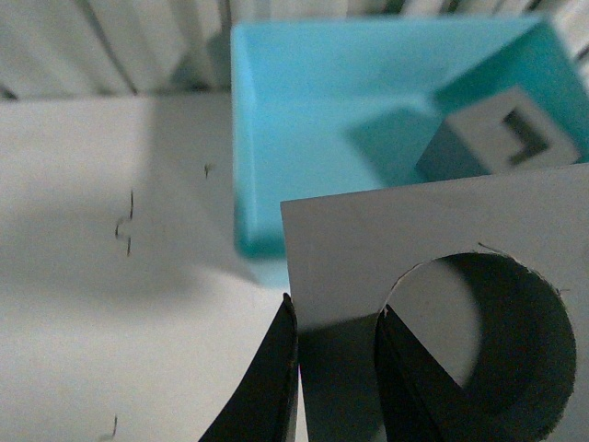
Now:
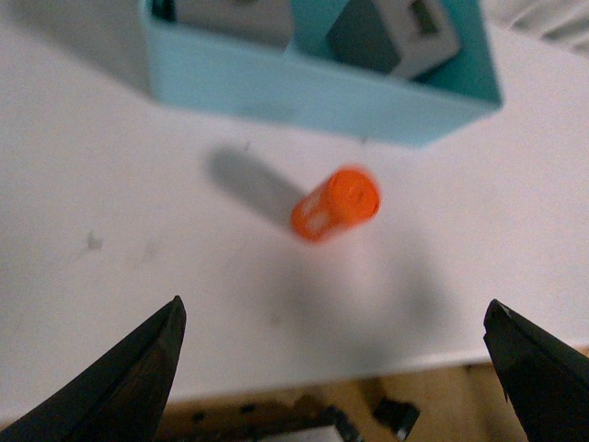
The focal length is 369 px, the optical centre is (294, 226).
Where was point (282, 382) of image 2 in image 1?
out of view
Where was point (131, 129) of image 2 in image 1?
[240, 317]
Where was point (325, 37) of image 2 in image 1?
[414, 166]
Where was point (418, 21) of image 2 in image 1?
[518, 134]
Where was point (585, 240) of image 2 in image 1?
out of view
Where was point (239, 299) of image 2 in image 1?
out of view
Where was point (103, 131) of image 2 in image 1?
[217, 325]
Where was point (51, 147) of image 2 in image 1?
[176, 352]
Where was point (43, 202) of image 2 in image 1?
[174, 409]
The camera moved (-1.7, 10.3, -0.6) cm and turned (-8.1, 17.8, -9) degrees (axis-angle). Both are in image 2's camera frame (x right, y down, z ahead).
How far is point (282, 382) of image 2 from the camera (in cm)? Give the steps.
In image 1: out of view, so can't triangulate
Depth by eye ≈ 30.5 cm
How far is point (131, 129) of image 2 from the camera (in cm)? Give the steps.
In image 1: (240, 317)
Lens distortion: small
With the camera's turn undone = (240, 317) rotated by (8.1, -17.8, 9) degrees = (105, 250)
Disparity in y = 250 − 129 = 121 px
Pixels from centre = 250 − 226 = 24 px
Depth = (focal length × move down − pixels from centre × move ahead) / disparity = (369 × 10.3 − 24 × (-0.6)) / 121 = (3800.7 − (-14.4)) / 121 = 3815.1 / 121 = 31.5 cm
